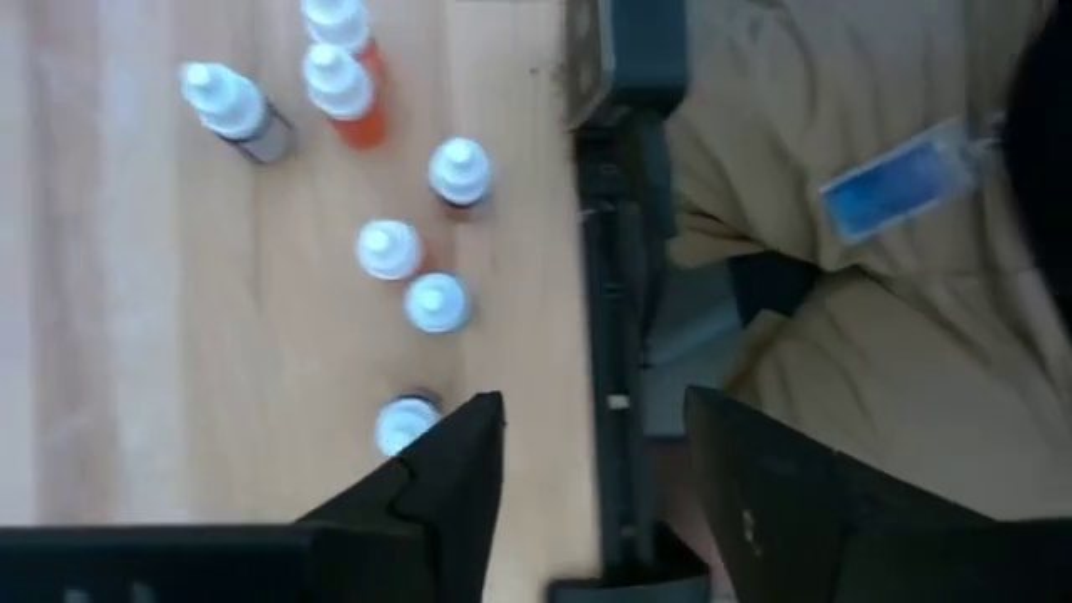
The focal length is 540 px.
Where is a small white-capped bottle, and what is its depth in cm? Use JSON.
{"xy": [389, 250], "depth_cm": 15.1}
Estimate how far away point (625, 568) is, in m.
0.197
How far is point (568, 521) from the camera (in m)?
0.196
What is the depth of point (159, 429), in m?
0.180
